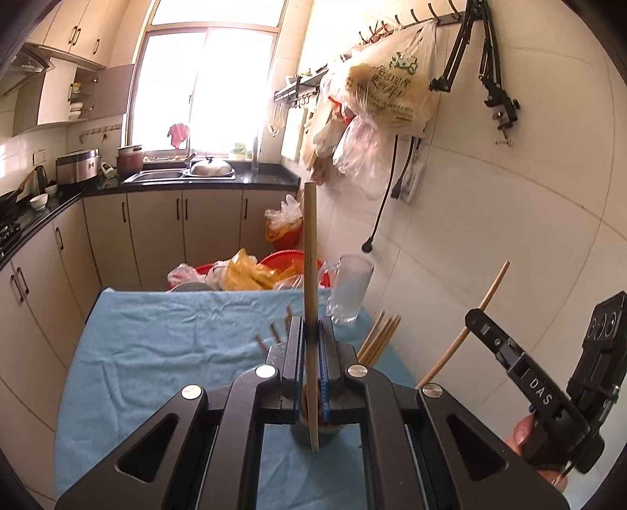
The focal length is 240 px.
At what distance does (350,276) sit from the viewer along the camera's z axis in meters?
0.511

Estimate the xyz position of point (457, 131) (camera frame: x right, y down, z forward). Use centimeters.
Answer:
(33.8, -30.1, 42.4)

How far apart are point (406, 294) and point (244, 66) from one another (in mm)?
1966

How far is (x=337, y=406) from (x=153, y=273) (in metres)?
1.700

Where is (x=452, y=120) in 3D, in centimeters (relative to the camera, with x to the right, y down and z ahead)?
(33.5, -33.4, 42.7)

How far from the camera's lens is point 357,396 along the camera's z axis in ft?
0.232

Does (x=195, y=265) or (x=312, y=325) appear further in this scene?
(x=195, y=265)

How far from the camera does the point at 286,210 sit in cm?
125.9

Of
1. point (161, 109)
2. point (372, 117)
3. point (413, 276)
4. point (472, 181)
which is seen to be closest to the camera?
point (472, 181)

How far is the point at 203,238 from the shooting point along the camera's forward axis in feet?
4.607

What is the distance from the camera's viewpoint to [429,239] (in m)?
0.552

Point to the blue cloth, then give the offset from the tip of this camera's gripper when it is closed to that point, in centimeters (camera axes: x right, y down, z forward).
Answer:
(164, 333), offset (-30.6, 11.5, 28.8)

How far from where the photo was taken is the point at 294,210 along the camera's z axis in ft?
4.098

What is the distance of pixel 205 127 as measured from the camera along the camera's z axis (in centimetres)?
155.2

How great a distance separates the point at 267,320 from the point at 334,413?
0.483 m

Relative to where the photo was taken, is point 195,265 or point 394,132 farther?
point 195,265

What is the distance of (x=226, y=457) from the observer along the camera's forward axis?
40mm

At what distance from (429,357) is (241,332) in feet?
1.536
